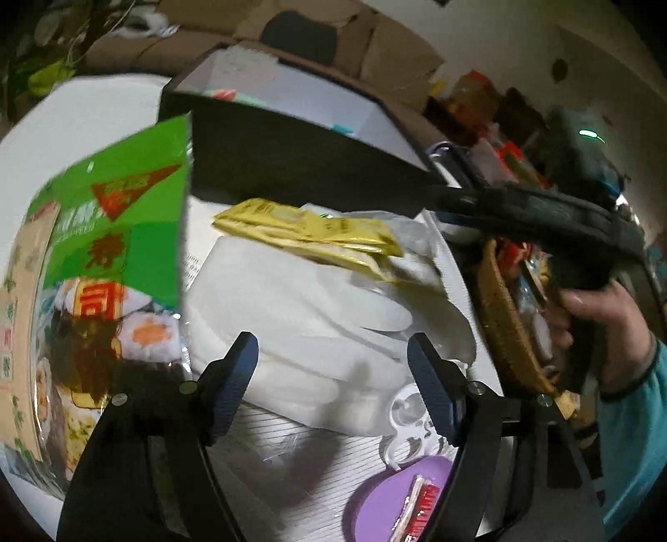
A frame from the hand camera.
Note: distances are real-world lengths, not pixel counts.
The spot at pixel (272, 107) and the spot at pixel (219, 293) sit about 40.3 cm from each other.
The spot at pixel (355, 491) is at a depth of 15.3 cm.
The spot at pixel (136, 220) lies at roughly 12.7 cm from the camera.
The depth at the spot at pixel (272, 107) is 40.4 cm.
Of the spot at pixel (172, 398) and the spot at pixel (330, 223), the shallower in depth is the spot at pixel (172, 398).
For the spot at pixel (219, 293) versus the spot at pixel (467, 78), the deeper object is the spot at pixel (467, 78).
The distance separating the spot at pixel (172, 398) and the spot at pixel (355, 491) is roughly 18.0 cm.
